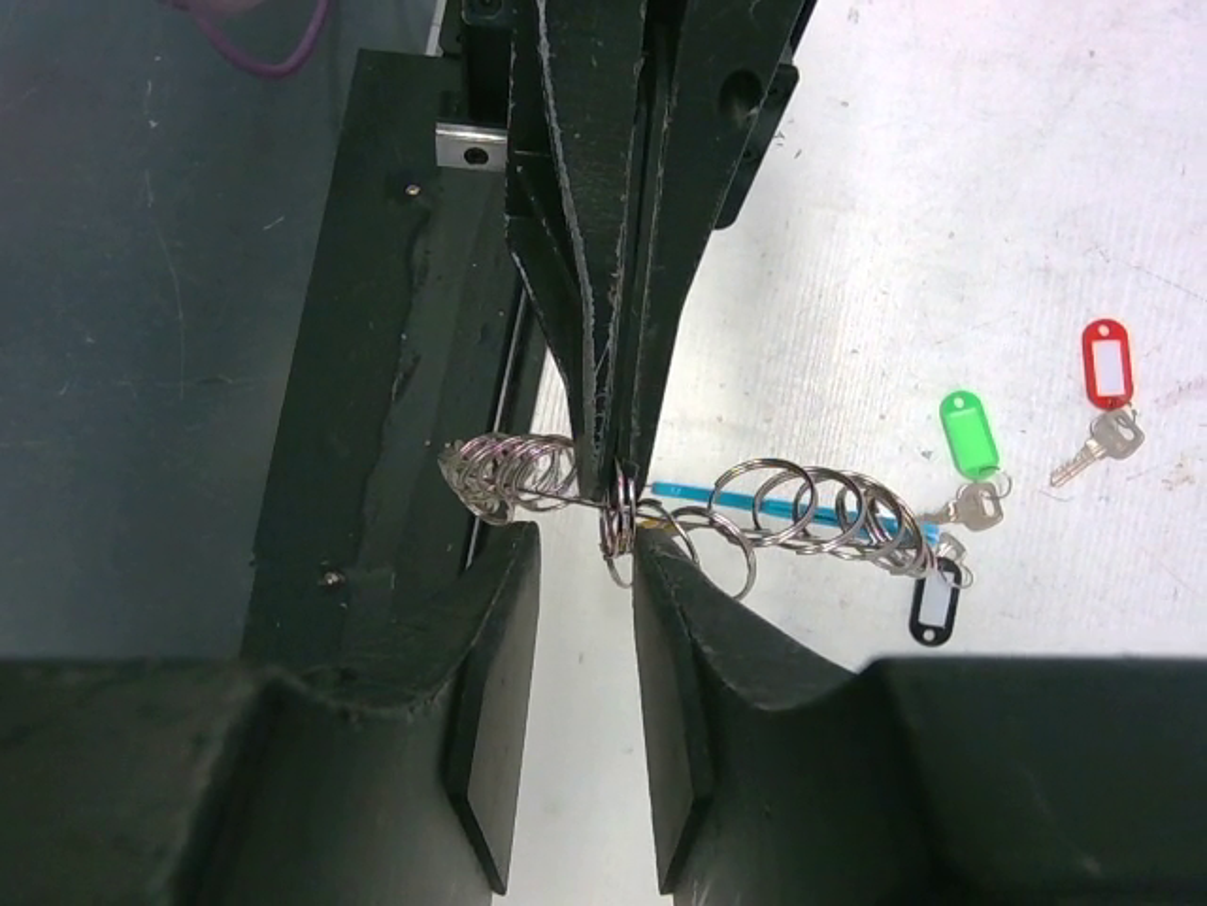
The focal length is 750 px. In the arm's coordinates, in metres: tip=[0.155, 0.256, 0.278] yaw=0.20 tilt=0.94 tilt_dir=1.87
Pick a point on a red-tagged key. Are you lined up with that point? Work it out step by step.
Red-tagged key: pixel (1107, 369)
Where the gripper would land if it went straight down: (657, 516)
Error right in the image ≈ 0.242 m
Error up in the image ≈ 0.082 m
Image right, in the arm's axes = (cos(yaw), sin(yaw)) = (cos(0.20), sin(0.20)) = (0.980, 0.199)
Image up, in the arm's axes = (-sin(yaw), cos(yaw)) = (-0.199, 0.980)
Move = error right * image right + error up * image up = 0.242 * (0.980, 0.199) + 0.082 * (-0.199, 0.980) = (0.221, 0.129) m
Target = tip + move = (0.155, 0.256) + (0.221, 0.129) = (0.376, 0.385) m
Length of the move = sqrt(0.221^2 + 0.129^2) = 0.256 m
Lined up (within 0.02 m)? 0.256 >= 0.02, so no
